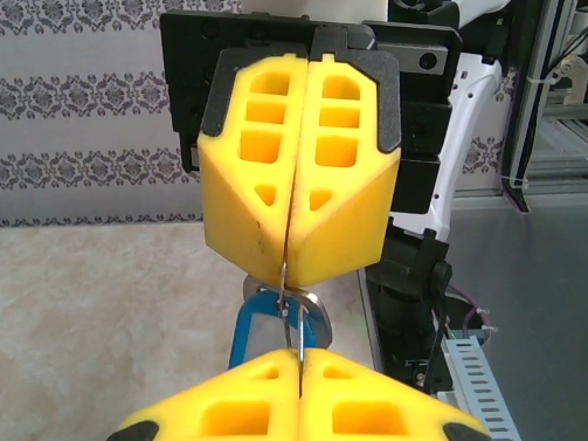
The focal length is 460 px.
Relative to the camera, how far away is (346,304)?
61.2 centimetres

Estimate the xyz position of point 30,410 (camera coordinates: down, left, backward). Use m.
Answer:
(0.205, 0.284, -0.500)

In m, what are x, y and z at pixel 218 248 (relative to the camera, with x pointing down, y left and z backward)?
(0.007, 0.020, -0.121)

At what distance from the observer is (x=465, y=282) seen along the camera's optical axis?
63.5 centimetres

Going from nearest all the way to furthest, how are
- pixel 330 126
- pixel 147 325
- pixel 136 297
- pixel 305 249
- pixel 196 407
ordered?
pixel 196 407 → pixel 305 249 → pixel 330 126 → pixel 147 325 → pixel 136 297

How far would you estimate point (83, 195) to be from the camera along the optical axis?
0.845 meters

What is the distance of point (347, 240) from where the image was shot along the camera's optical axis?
4.31 inches

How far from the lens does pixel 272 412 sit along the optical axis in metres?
0.070

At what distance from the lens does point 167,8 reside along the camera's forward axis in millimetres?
663

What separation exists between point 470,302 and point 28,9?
0.752 meters

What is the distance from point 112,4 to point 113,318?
450 millimetres

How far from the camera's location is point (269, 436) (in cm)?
6.3

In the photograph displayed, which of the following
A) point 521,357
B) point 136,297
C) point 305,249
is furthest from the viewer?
point 136,297

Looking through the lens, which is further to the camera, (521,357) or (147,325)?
(147,325)

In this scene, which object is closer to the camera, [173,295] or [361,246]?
[361,246]

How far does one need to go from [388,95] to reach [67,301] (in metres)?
0.635

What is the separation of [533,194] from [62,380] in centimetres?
78.4

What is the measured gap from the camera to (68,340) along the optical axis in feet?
1.901

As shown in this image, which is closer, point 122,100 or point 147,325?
point 147,325

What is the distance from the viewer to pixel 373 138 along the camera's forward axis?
11.3 centimetres

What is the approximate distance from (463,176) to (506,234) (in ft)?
0.456

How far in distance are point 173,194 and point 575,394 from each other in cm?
66.6

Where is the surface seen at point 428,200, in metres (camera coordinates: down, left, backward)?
(-0.008, -0.052, -0.177)
